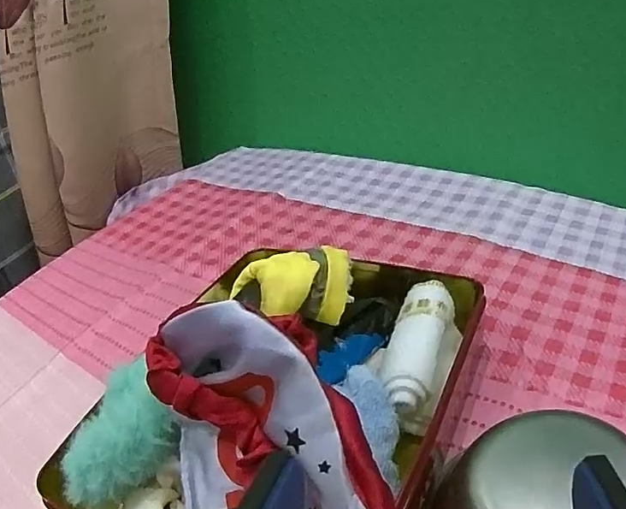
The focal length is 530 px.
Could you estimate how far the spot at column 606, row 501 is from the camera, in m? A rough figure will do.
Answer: About 0.08 m.
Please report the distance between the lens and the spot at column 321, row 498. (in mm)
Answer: About 167 mm.
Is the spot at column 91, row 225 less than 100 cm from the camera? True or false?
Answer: True.
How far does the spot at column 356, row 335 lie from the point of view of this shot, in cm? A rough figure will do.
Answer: About 30 cm.
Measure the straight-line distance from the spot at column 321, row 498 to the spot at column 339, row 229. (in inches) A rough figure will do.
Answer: About 14 in.
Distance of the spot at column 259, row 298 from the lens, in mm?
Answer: About 274 mm.
